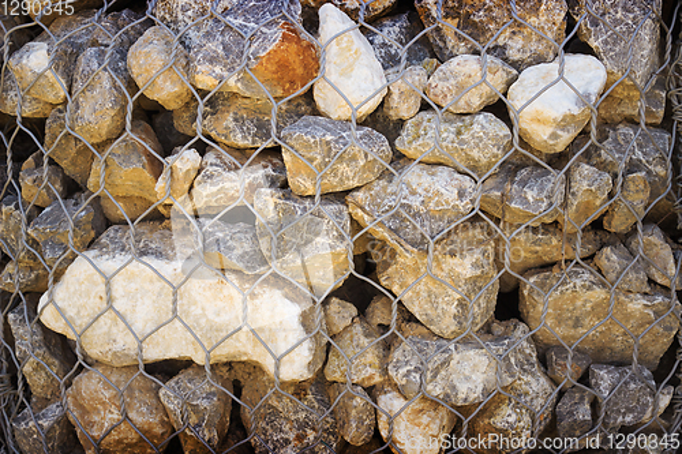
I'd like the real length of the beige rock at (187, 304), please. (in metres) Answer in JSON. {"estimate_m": 0.313}
